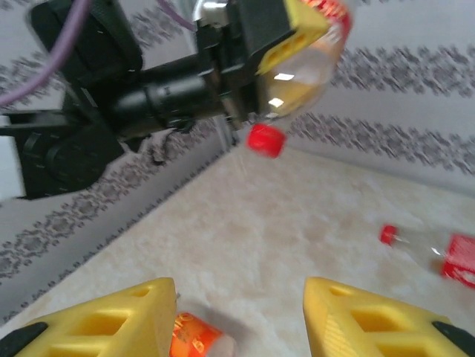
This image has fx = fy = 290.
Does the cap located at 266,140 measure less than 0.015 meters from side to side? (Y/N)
N
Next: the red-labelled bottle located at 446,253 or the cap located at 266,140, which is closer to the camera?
cap
